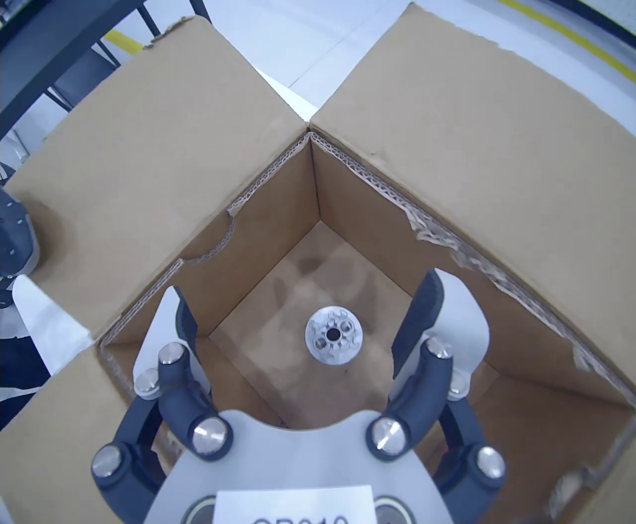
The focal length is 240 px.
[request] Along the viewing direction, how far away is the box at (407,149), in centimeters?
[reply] The box at (407,149) sits about 15.9 centimeters away.
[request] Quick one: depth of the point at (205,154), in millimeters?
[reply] 167 millimeters or so.
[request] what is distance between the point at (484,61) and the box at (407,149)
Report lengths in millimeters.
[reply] That's roughly 84 millimeters.
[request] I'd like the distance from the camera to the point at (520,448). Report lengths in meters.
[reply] It's 0.182 meters away.
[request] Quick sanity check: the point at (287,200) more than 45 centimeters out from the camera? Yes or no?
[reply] No
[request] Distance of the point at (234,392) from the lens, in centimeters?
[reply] I'd say 26.0 centimeters.
